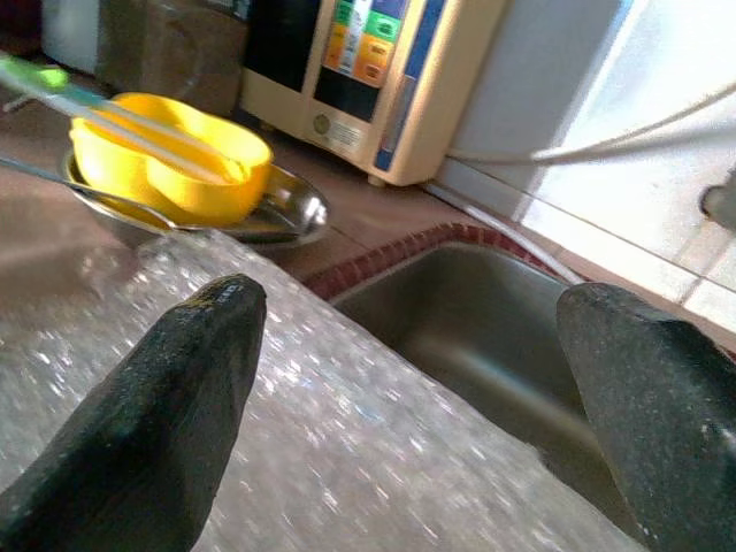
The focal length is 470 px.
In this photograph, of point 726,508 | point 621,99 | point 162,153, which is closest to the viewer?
point 726,508

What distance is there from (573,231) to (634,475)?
1.591 feet

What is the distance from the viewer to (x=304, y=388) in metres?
0.168

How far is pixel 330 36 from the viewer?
43.2 cm

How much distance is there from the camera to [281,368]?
0.173m

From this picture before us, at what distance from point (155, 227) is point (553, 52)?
17.42 inches

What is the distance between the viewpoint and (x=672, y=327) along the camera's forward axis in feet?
0.243

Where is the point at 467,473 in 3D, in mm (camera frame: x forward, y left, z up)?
(156, -35, -70)

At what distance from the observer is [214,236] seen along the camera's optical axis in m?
0.217

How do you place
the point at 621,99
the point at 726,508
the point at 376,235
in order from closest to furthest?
1. the point at 726,508
2. the point at 376,235
3. the point at 621,99

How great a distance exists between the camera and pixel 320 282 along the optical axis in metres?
0.296

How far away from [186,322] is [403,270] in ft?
1.054

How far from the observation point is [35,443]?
0.129 m

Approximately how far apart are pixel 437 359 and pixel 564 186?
0.237 m

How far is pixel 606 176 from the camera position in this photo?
0.487 m

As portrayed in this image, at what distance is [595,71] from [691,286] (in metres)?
0.242

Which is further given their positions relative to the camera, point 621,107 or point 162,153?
point 621,107

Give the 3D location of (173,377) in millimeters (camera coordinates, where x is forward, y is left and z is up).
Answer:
(63, 26, -15)

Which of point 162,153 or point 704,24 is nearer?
point 162,153

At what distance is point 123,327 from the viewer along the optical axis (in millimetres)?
171

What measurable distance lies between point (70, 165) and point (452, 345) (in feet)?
1.281

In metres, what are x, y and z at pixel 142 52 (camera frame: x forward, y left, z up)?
(0.419, 0.203, 0.196)

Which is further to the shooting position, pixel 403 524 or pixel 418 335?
pixel 418 335
